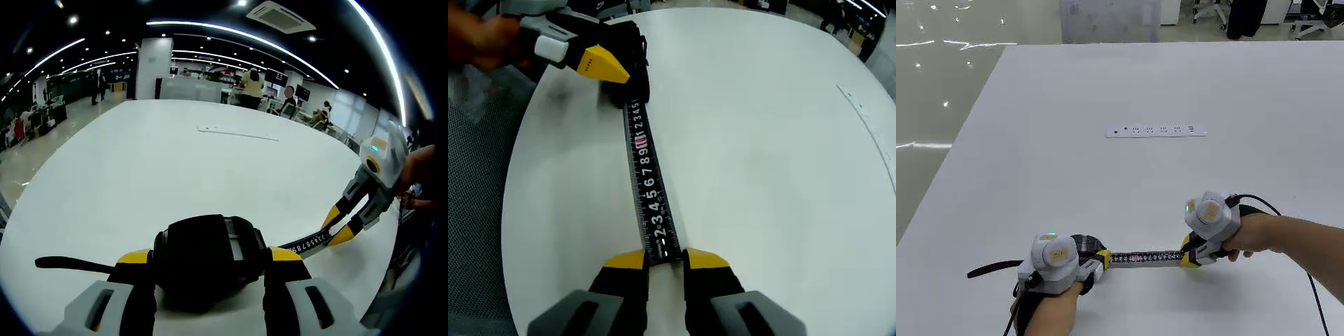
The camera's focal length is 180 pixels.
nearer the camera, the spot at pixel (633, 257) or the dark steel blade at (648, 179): The spot at pixel (633, 257).
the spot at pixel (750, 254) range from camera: 12.2 cm.
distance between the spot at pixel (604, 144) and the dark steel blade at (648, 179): 6.8 cm.
